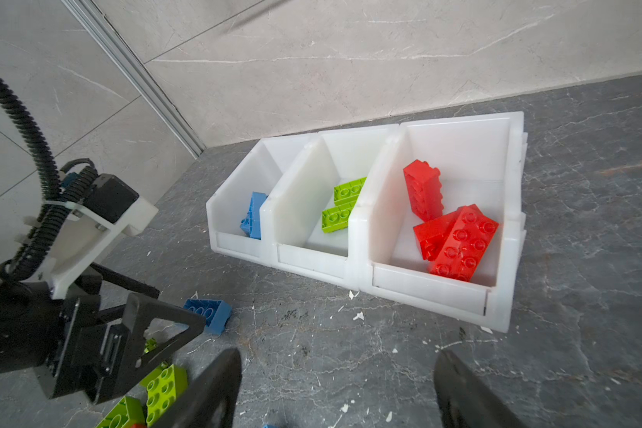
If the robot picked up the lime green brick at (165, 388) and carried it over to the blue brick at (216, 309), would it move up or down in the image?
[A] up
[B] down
[A] up
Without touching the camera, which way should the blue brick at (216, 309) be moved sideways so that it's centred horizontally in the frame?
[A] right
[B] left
[A] right
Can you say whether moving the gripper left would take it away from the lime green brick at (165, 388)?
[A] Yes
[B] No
[B] No
